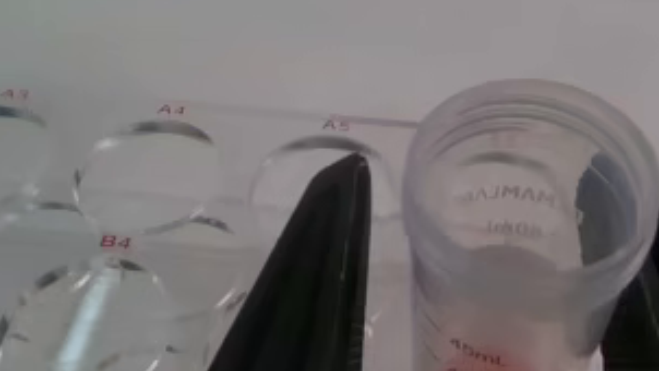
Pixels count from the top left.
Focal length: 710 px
Which is farther out, pixel (186, 7) or pixel (644, 99)?
Answer: Pixel (186, 7).
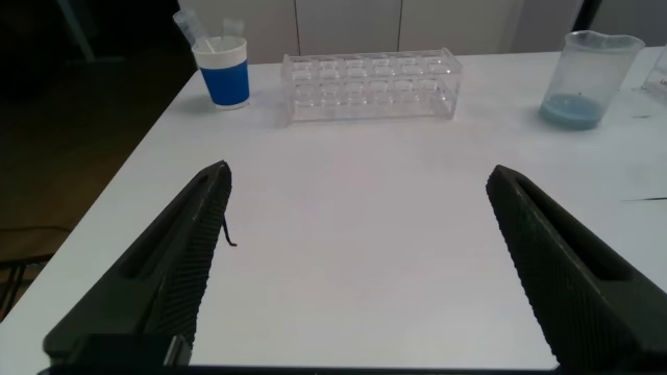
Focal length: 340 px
Which is farther out, pixel (339, 115) or pixel (119, 86)?
Answer: Pixel (119, 86).
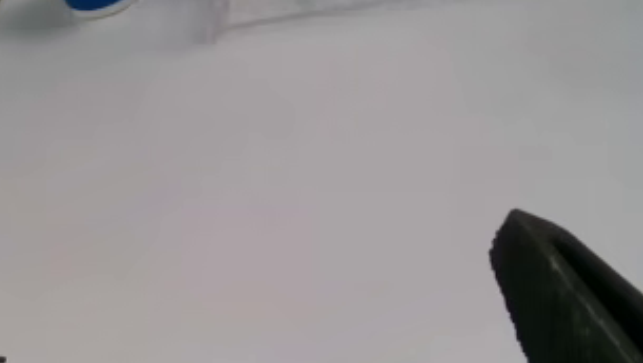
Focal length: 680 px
Which is farther out, pixel (485, 256) or pixel (481, 53)?
Answer: Pixel (481, 53).
